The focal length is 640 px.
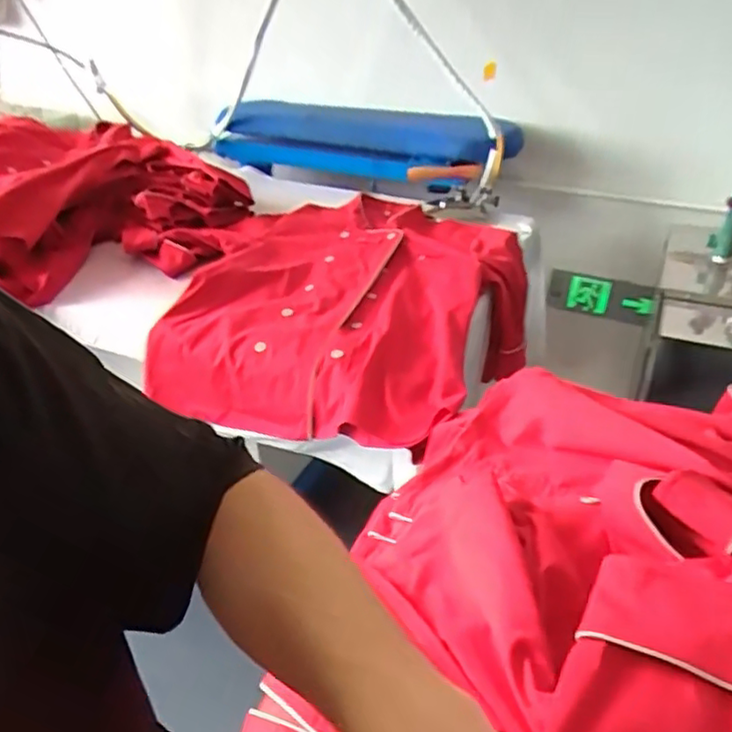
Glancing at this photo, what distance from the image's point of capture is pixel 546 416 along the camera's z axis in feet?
2.372

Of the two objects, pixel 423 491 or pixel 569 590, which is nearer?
pixel 569 590

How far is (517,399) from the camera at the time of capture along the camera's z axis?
760 millimetres

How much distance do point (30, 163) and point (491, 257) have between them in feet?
3.524

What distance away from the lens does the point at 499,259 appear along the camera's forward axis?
1285 mm

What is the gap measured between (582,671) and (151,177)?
1293mm

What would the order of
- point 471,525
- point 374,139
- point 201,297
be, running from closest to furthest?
point 471,525 < point 201,297 < point 374,139

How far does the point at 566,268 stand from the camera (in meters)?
1.766

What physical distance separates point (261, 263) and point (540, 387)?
70.5cm

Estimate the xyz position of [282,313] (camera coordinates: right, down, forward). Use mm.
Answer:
(-149, -94, 1147)

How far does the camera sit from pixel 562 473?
2.245ft

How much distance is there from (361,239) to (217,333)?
41.8cm

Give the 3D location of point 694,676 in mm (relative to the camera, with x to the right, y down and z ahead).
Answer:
(192, 181, 374)

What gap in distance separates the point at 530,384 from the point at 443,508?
0.232m

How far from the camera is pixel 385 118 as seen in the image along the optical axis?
1.526m

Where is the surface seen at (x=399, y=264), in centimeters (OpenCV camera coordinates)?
(6.6, -19.9, 125.5)

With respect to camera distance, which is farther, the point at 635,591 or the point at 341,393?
the point at 341,393

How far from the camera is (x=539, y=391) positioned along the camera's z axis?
74.5 cm

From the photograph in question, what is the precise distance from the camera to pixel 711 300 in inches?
48.64

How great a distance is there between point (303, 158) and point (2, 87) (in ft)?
3.533

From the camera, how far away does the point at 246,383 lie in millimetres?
1056

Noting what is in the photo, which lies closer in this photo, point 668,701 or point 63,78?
point 668,701

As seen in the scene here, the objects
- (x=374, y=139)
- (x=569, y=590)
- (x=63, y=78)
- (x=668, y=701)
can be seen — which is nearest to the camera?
(x=668, y=701)
